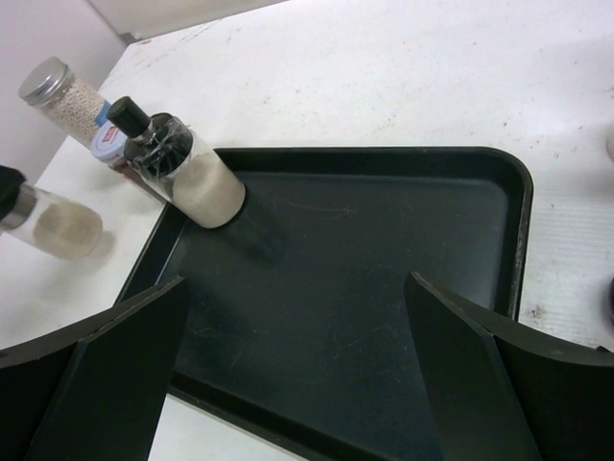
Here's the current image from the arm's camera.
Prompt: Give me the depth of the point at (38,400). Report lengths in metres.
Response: 0.07 metres

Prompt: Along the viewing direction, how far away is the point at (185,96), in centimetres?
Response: 55 centimetres

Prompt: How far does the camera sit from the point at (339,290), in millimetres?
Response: 302 millimetres

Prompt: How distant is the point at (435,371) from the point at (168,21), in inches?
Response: 32 inches

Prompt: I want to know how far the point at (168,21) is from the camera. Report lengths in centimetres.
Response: 72 centimetres

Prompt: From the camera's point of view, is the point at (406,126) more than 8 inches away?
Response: Yes

